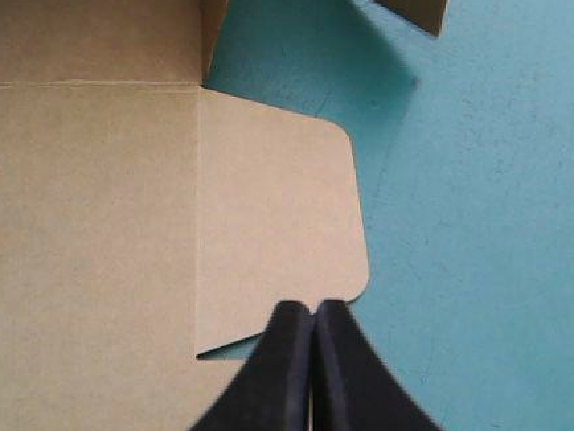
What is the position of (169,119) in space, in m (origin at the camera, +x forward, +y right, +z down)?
(0.405, -0.073, -0.060)

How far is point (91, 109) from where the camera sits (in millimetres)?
399

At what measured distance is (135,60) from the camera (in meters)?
0.422

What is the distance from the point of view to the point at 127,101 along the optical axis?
40.6cm

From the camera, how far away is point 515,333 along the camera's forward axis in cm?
37.4

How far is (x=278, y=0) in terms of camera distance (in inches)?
18.90

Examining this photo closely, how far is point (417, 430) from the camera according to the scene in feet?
0.260

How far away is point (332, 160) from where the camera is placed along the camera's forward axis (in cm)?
41.6

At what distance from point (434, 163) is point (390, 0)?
0.407 ft

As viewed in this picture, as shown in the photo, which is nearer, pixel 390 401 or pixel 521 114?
pixel 390 401

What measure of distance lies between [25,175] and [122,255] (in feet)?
0.246

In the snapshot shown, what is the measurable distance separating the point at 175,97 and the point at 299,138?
0.274ft

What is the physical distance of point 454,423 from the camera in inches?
13.68

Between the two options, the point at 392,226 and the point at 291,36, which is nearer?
the point at 392,226

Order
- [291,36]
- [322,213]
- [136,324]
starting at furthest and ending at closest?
1. [291,36]
2. [322,213]
3. [136,324]

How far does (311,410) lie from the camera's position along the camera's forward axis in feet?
0.350

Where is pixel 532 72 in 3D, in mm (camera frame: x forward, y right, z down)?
(470, 179, -105)

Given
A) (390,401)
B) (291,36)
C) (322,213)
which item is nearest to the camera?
(390,401)

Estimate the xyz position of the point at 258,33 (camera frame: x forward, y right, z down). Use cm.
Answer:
(46.3, -2.0, -13.1)

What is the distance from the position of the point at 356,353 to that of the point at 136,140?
0.319 metres

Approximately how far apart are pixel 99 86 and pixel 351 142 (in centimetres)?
16.3

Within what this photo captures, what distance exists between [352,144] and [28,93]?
8.00 inches

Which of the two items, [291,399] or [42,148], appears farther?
[42,148]
